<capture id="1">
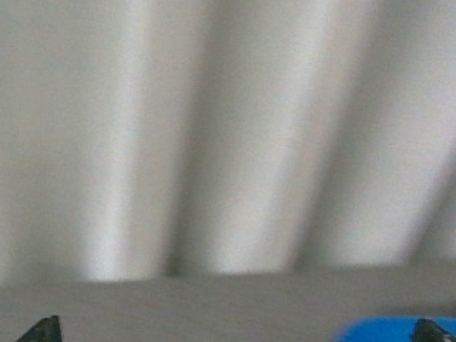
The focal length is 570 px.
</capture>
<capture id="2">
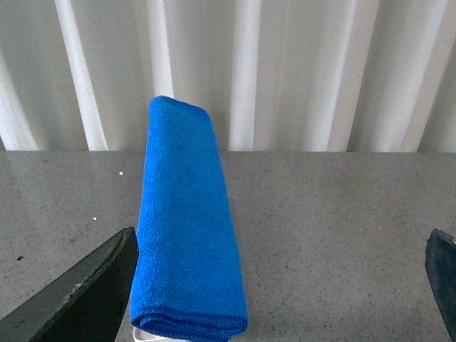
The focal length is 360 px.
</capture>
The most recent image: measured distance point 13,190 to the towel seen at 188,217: 41 centimetres
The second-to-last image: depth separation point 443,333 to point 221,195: 52 centimetres
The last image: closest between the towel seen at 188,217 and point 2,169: The towel seen at 188,217
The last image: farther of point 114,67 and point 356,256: Point 114,67
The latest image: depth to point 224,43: 63 centimetres
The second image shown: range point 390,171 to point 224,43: 40 centimetres
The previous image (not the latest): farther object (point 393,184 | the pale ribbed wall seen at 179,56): Point 393,184
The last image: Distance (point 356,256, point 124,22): 53 centimetres
